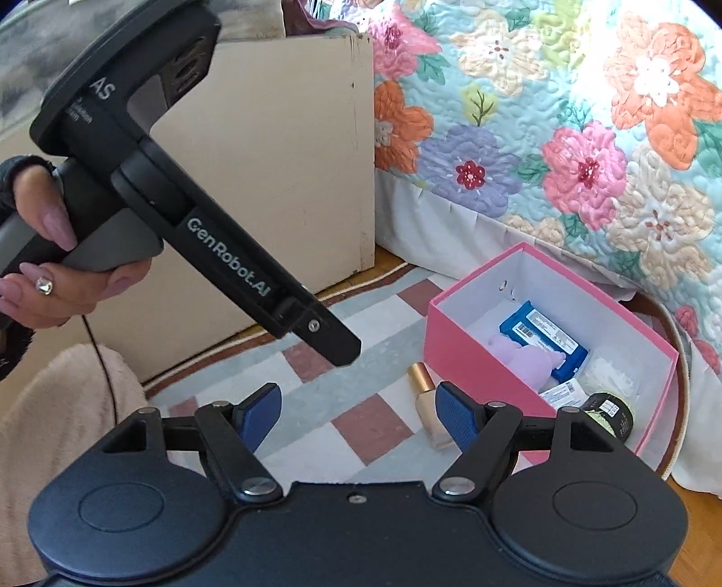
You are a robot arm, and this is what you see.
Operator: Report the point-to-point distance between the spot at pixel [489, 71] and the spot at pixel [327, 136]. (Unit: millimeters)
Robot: 262
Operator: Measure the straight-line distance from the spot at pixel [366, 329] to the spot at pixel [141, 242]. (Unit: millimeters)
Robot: 386
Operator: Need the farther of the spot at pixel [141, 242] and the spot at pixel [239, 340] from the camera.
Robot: spot at pixel [239, 340]
